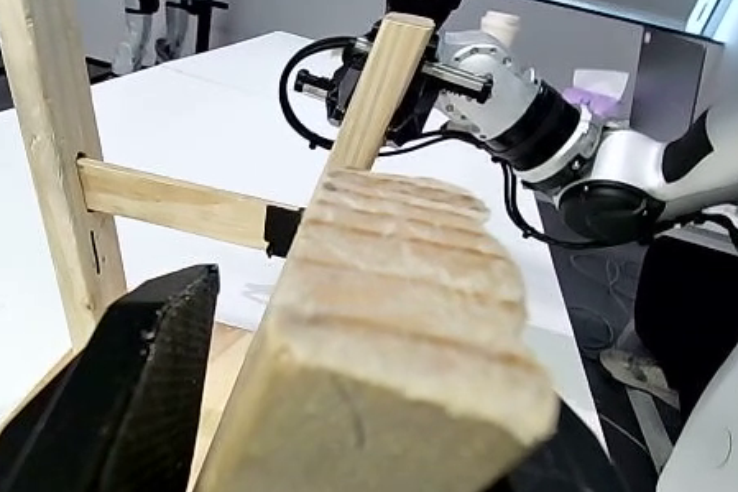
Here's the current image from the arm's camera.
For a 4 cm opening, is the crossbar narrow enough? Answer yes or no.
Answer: yes
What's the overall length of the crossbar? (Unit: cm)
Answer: 8.7
